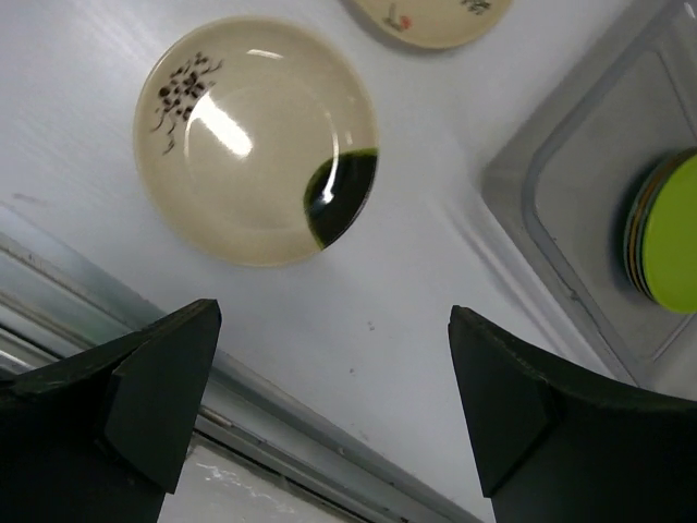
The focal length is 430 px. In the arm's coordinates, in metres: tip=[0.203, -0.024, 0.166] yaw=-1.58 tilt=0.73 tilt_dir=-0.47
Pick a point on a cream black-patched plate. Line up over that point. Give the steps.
Cream black-patched plate: at (255, 131)
Where the gripper would land: (255, 236)
Gap right in the picture ≈ 0.003 m
Gap up in the picture ≈ 0.070 m
Picture right, in the arm's axes = (cos(yaw), sin(yaw)) = (cos(-1.58), sin(-1.58)) = (-0.009, -1.000)
Picture up, in the arm's axes = (-sin(yaw), cos(yaw)) = (1.000, -0.009)
Move = gap right × picture right + gap up × picture up = 0.003 × (-0.009, -1.000) + 0.070 × (1.000, -0.009) = (0.070, -0.004) m
New position = tip + move = (0.203, -0.024) + (0.070, -0.004) = (0.273, -0.028) m
Length of the move = √(0.070² + (-0.004)²) = 0.070 m
Lined up before moving (within 0.02 m)? 0.070 ≥ 0.02, so no
